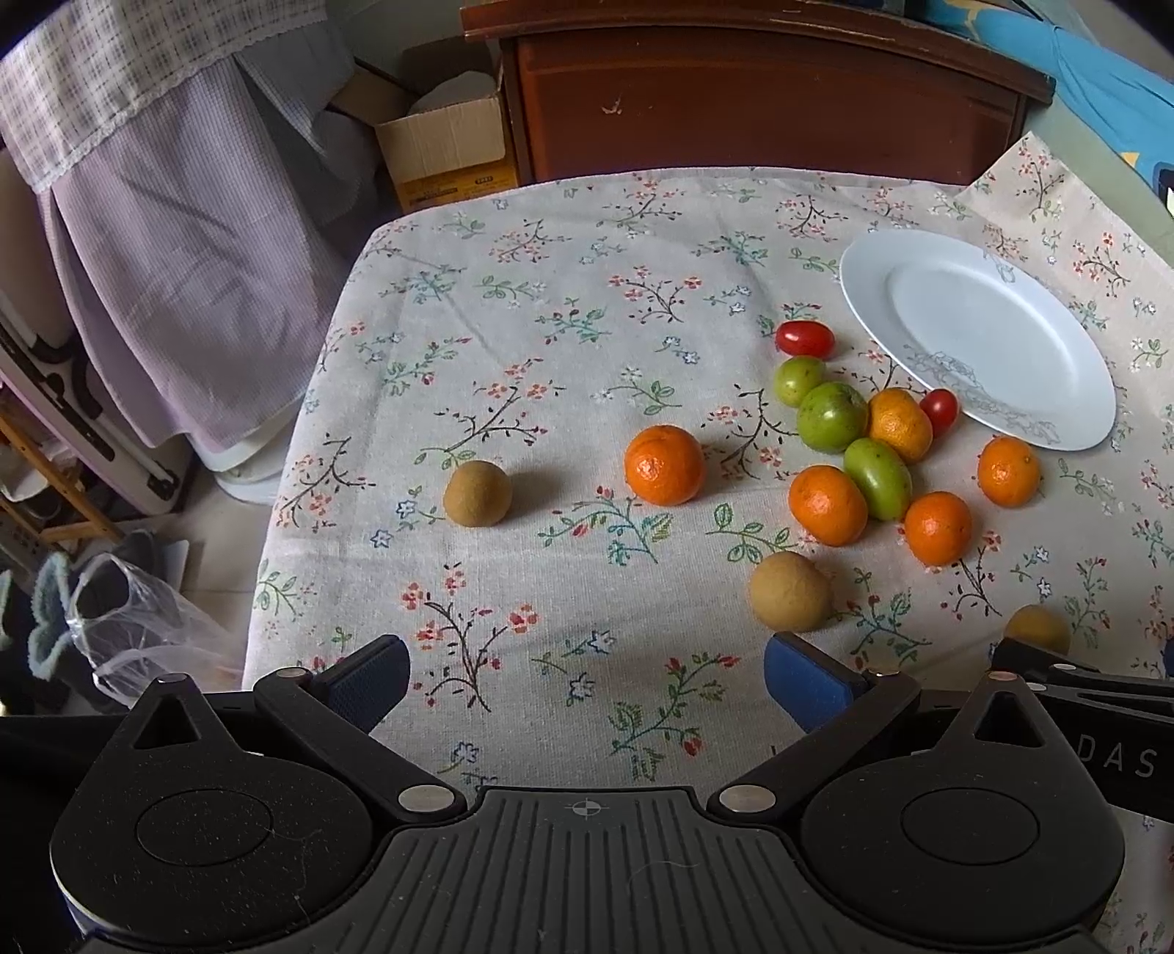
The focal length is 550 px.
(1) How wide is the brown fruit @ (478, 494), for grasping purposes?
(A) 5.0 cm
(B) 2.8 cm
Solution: B
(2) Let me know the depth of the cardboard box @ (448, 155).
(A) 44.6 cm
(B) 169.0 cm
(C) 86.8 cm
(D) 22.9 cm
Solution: A
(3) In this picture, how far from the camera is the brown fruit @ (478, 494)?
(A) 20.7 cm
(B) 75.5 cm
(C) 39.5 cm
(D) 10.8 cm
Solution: A
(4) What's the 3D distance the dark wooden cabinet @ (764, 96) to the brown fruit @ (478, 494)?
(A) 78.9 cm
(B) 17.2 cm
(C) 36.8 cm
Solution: C
